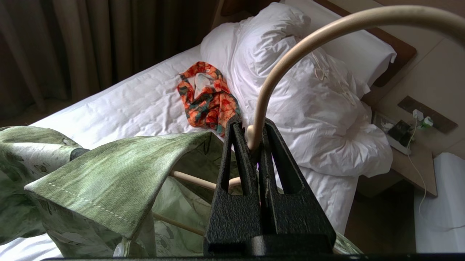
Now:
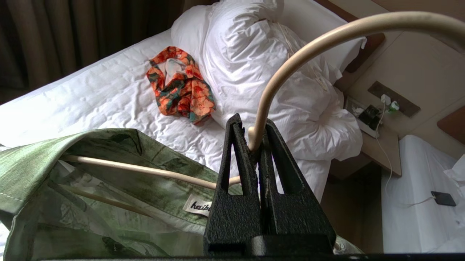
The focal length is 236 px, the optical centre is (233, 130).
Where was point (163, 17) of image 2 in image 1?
[192, 34]
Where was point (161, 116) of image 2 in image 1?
[190, 127]
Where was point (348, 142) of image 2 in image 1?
[377, 158]
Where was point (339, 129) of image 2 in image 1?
[367, 145]
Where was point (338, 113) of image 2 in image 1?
[366, 128]
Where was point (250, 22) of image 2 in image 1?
[277, 38]
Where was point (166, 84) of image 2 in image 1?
[195, 97]
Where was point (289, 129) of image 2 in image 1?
[315, 144]
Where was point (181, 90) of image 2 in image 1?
[209, 103]
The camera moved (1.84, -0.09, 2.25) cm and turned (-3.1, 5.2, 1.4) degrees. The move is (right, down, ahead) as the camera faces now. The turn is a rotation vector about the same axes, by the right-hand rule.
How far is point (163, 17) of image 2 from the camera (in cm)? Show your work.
Match in image 1: (192, 34)
Lens distortion: small
Corrected for the turn = (192, 34) rotated by (3.1, -5.2, -1.4) degrees = (166, 18)
Shift in x = 166 − 163 = 3 px, too small to triangulate
Depth ≈ 205.0 cm
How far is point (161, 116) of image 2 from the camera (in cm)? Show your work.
Match in image 1: (190, 127)
Lens distortion: small
Corrected for the turn = (190, 127) rotated by (3.1, -5.2, -1.4) degrees = (167, 115)
Shift in x = 167 − 161 = 6 px, too small to triangulate
Depth ≈ 100.1 cm
